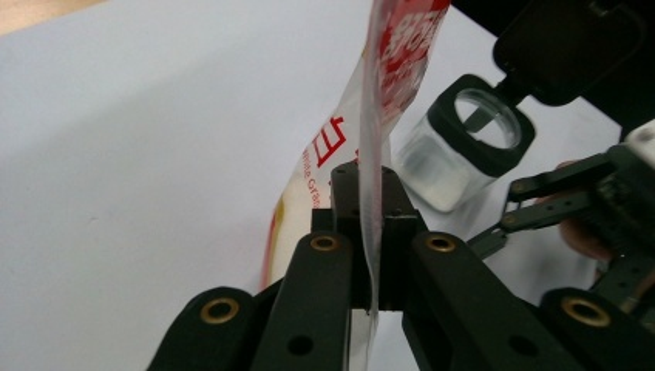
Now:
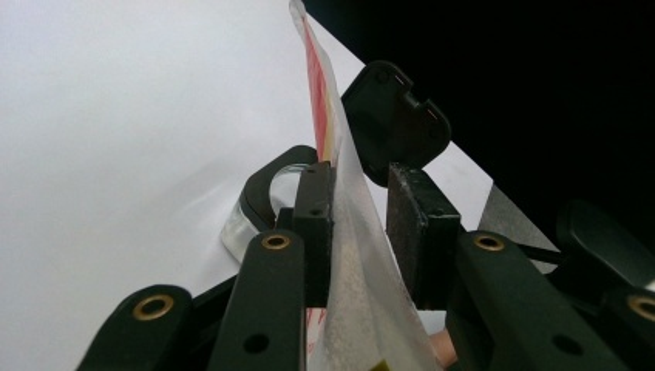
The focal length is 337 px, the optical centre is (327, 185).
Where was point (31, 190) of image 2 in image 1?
[243, 127]
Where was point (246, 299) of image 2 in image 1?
on the gripper
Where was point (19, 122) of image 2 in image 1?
[223, 76]
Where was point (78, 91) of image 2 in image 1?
[256, 51]
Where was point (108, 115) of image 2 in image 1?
[281, 69]
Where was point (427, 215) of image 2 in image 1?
on the gripper
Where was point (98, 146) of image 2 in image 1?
[280, 93]
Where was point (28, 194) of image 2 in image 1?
[242, 129]
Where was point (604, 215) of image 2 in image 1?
out of view
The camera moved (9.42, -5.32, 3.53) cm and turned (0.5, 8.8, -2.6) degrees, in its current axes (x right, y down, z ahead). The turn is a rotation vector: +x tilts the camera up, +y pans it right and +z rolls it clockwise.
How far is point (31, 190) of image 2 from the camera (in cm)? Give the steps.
Same point in image 1: (243, 127)
Lens distortion: small
With the camera's turn undone = (243, 127) rotated by (-0.5, -8.8, 2.6) degrees = (188, 122)
Disparity in x = 188 - 31 = 157 px
Pixels from centre = 188 - 327 = -139 px
Depth = (focal length * move right - pixels from centre * move ahead) / disparity = (337 * 9.42 - (-139) * 3.53) / 157 = (3174.54 - (-490.67)) / 157 = 3665.21 / 157 = 23.3 cm
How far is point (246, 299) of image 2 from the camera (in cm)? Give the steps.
Same point in image 1: it moves with the camera, so can't triangulate
Depth by eye: about 5.7 cm
